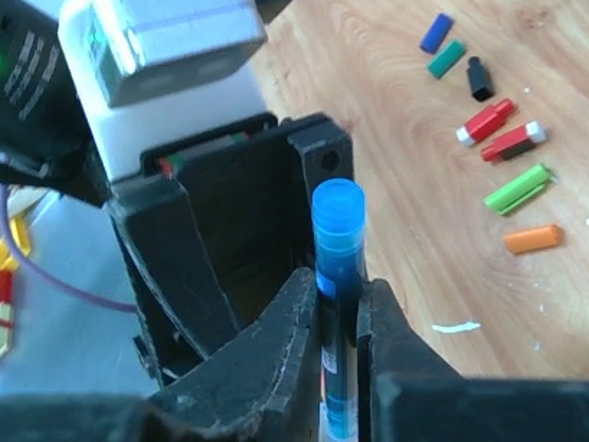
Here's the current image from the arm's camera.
<question>How long is it, the blue cap @ x=337, y=200 in mm? A rough figure will do. Answer in JSON.</question>
<answer>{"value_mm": 14}</answer>
<question>distance camera the orange pen
Answer in mm. A rough figure will do. Answer in JSON.</question>
<answer>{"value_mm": 352}</answer>
